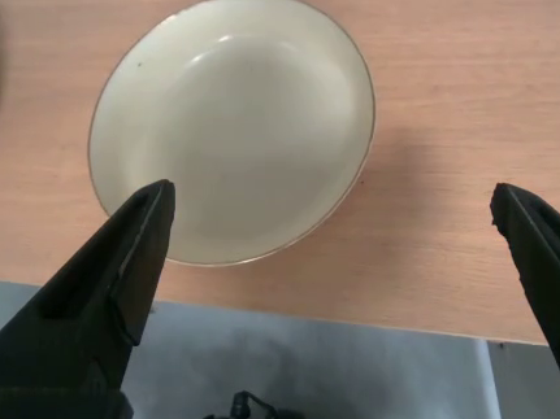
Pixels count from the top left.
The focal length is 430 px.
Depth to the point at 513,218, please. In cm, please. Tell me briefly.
Roughly 10.9 centimeters from the viewpoint.
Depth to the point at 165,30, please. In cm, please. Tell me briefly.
Roughly 23.2 centimeters from the viewpoint.
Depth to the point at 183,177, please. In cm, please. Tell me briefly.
Roughly 22.9 centimeters from the viewpoint.
